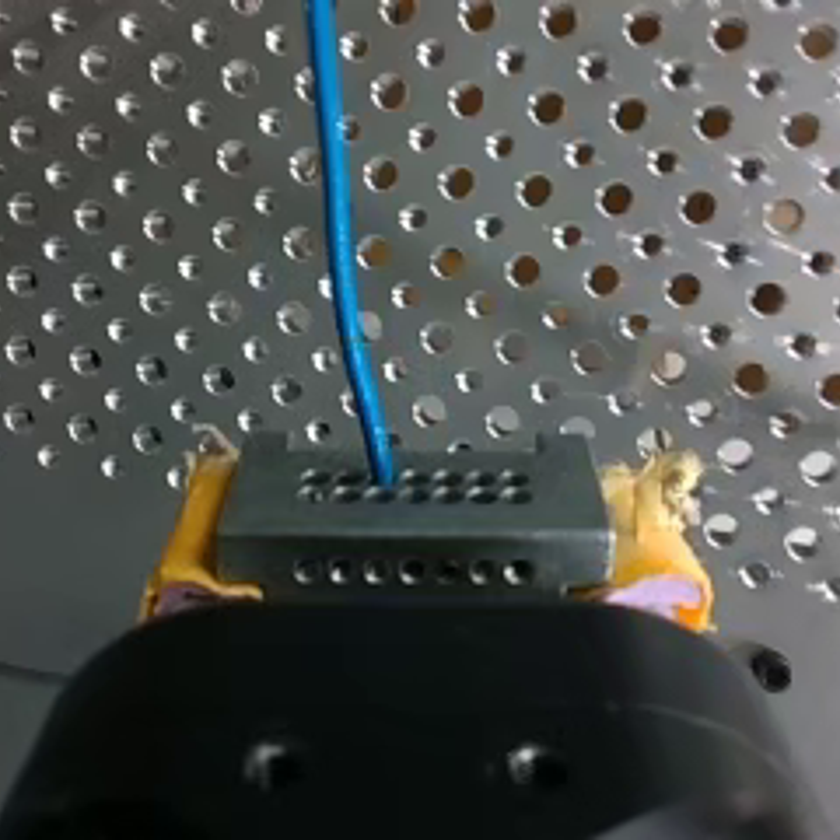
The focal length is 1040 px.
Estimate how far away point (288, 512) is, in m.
0.11
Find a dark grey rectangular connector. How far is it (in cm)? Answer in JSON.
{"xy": [488, 526], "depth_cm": 11.1}
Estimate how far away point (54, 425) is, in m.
0.30
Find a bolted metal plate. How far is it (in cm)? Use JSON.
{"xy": [754, 225], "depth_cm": 25.5}
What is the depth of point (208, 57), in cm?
27.4
